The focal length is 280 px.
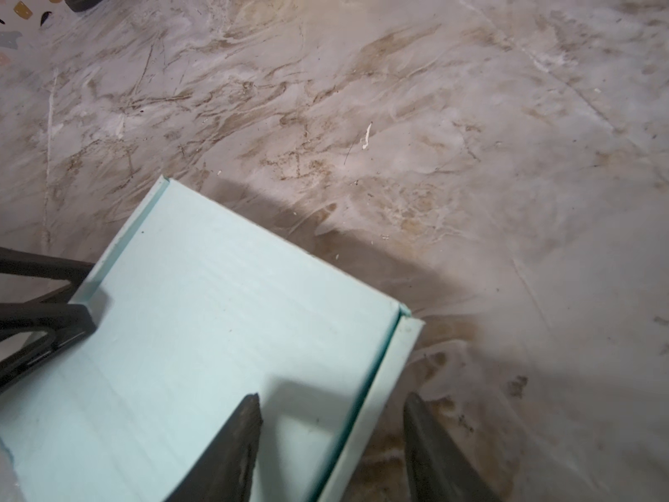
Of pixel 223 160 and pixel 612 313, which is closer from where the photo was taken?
pixel 612 313

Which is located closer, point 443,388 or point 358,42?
point 443,388

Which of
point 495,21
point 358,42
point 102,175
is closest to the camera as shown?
point 495,21

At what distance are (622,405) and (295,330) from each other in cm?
12.1

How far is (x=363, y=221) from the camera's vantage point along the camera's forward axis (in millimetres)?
159

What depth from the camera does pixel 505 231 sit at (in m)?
0.135

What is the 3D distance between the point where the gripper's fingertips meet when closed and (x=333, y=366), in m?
0.013

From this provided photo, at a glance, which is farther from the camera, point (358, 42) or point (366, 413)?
point (358, 42)

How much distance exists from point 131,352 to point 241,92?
0.198 meters

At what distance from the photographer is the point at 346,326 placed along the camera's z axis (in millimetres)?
100

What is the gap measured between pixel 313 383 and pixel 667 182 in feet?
0.551

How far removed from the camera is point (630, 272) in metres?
0.116

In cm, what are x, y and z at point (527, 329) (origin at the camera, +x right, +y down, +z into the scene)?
(8.0, 3.1, 11.9)

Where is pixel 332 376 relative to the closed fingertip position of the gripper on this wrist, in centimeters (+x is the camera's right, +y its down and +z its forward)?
(0.1, -0.9, 0.1)

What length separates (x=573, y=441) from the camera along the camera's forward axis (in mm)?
104

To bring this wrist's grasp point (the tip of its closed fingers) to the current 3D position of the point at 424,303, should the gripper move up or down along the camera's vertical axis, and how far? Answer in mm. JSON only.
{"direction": "up", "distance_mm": 26}

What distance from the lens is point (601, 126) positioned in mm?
139

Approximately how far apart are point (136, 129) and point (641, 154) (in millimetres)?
356

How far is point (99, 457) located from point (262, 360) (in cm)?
7.7

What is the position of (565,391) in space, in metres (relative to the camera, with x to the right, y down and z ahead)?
(0.088, 0.050, 0.109)

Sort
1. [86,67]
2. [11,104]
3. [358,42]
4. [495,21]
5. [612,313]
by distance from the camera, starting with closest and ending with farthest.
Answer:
[612,313]
[495,21]
[358,42]
[86,67]
[11,104]

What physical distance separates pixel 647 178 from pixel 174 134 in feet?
1.000

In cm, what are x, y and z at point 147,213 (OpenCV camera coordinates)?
(-10.1, -1.9, 15.2)

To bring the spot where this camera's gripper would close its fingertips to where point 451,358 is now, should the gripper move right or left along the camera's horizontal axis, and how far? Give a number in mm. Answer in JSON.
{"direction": "right", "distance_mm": 53}

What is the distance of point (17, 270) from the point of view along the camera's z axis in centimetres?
14.2

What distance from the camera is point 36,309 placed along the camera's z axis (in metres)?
0.120

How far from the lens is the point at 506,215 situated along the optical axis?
0.450 ft
